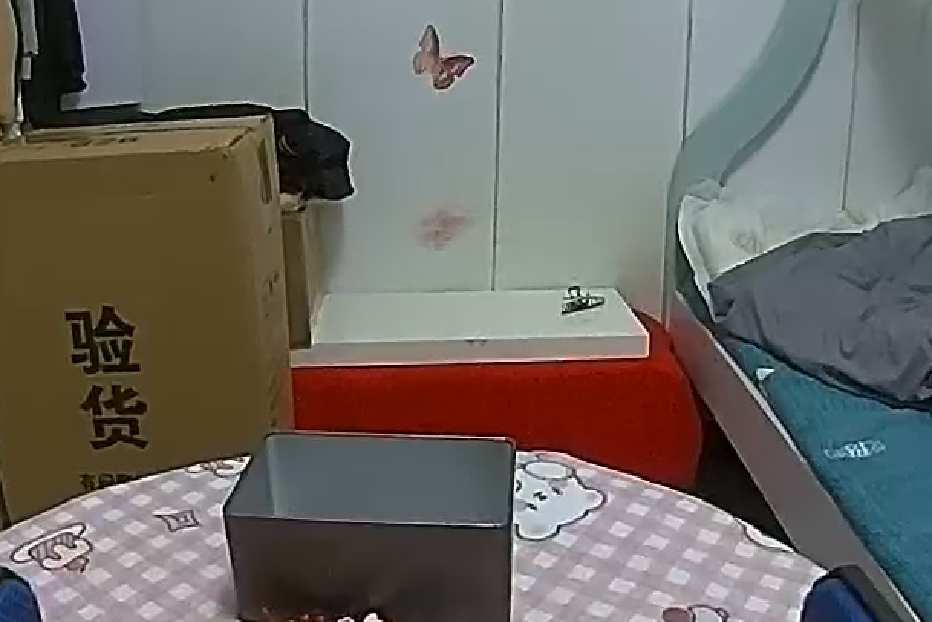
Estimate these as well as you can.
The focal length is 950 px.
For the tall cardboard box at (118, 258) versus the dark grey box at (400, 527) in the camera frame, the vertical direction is up.
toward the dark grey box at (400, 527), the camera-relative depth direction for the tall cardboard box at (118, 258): closer
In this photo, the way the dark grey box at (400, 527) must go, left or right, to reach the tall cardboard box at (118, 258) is left.
